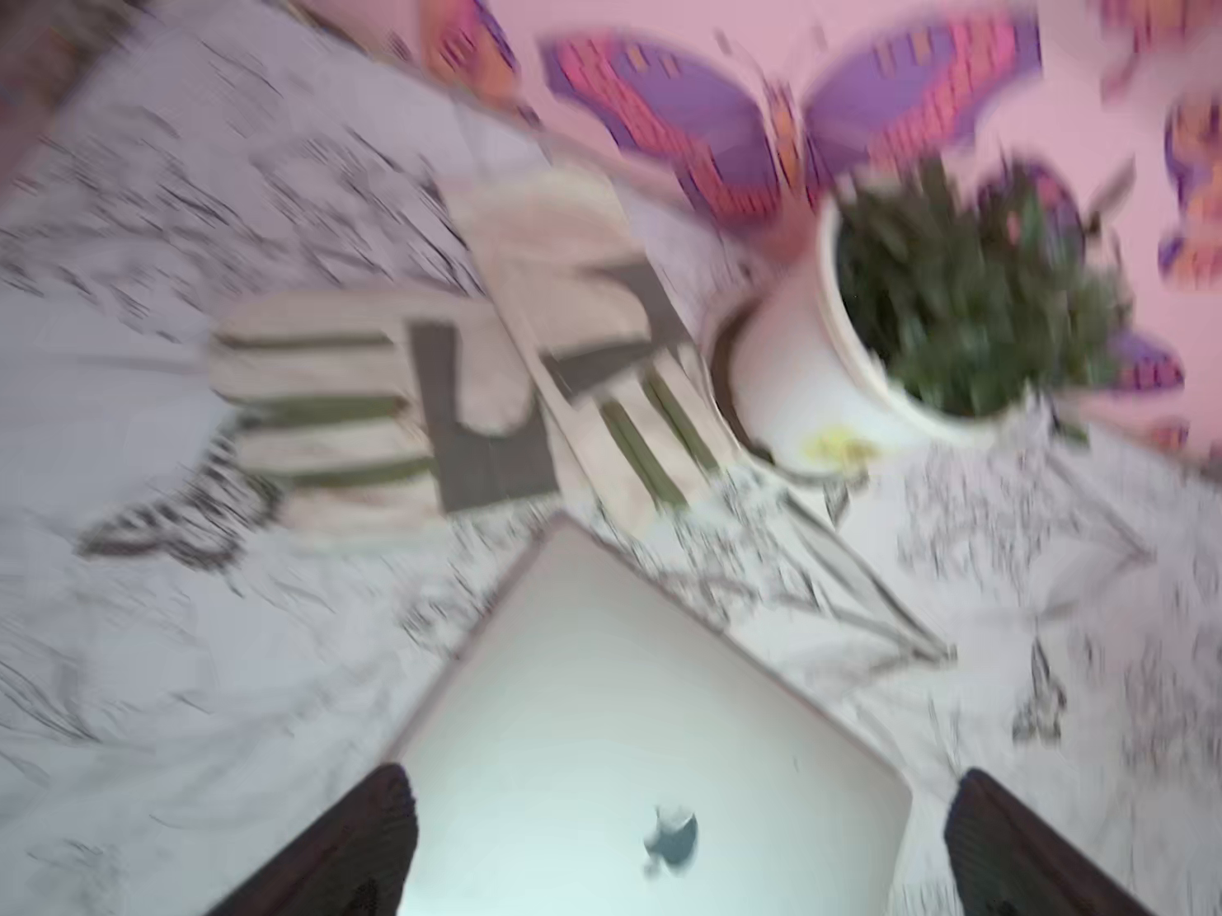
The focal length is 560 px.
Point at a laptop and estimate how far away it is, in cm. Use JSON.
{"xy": [605, 769], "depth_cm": 31.6}
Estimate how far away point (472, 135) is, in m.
0.41
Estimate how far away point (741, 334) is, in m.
0.45
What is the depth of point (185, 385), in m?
0.29
